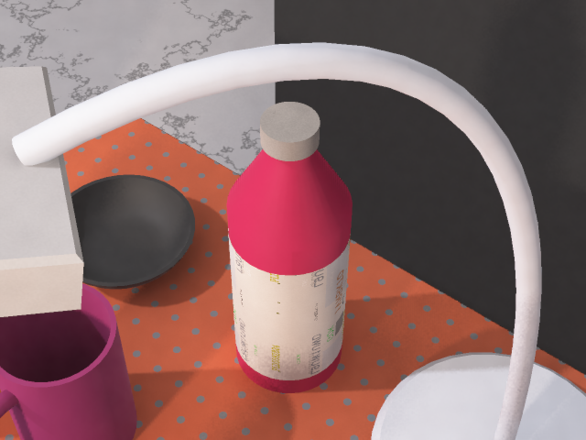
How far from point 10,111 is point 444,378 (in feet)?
1.199

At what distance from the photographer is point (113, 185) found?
0.706 meters

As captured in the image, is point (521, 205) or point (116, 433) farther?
point (116, 433)

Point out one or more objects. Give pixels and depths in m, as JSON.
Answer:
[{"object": "bottle", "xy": [289, 255], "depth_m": 0.515}]

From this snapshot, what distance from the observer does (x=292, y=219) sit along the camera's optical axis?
507mm

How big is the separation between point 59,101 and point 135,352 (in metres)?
1.170

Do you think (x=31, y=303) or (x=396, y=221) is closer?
(x=31, y=303)

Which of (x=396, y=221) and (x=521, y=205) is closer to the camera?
(x=521, y=205)

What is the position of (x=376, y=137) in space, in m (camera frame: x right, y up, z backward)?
(0.085, 0.083, -1.000)

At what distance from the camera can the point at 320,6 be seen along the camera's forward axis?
3.071ft

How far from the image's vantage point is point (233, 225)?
524mm

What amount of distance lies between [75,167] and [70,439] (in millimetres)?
262

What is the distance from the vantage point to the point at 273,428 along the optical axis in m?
0.600

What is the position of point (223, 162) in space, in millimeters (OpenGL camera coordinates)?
(-114, 95, -1627)

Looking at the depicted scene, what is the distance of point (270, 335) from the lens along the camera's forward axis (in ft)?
1.876

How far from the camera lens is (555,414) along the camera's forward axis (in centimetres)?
58.7

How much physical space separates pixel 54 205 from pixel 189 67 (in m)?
0.058

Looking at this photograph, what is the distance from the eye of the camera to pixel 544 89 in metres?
0.825
